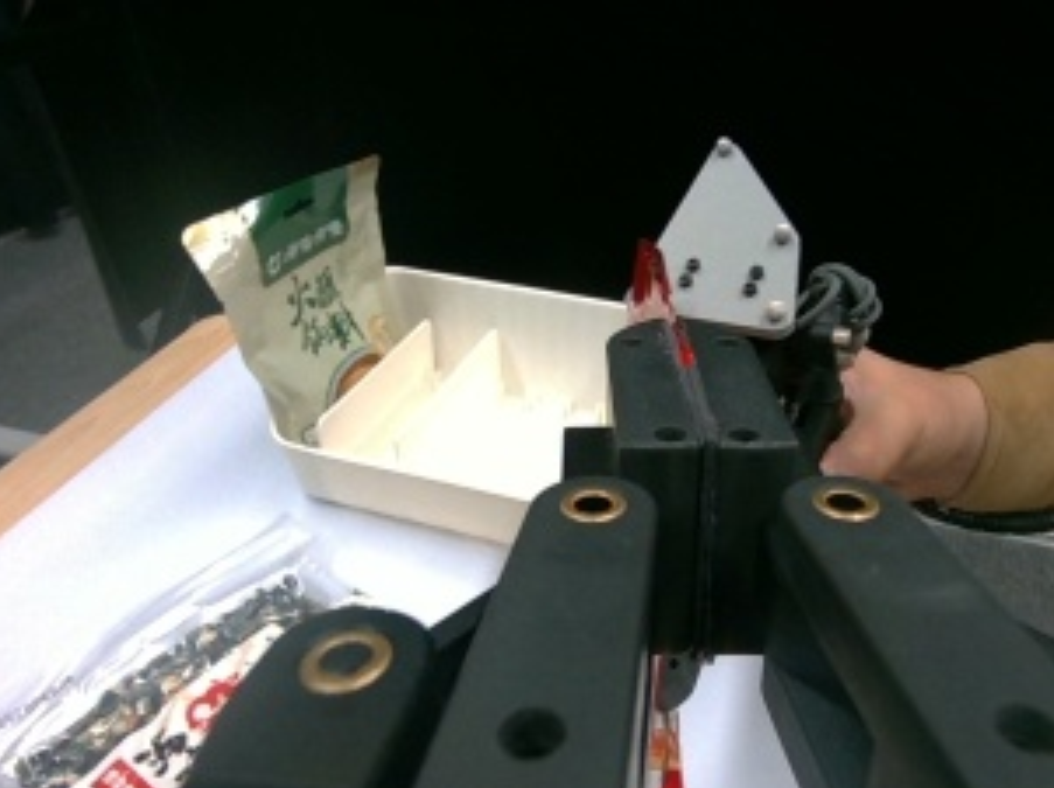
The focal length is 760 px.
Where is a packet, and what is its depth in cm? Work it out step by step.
Position in the image: (292, 250)
Endpoints: (274, 189), (356, 379)
Size in pixels = √((356 − 274)² + (379 − 189)²) = 207 px
Real size ≈ 12.0 cm
Distance from the camera = focal length × real size ÷ size in pixels = 760 × 12.0 ÷ 207 = 44.1 cm
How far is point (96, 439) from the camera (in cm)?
52.2
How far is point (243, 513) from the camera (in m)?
0.447
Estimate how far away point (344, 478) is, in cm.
42.4
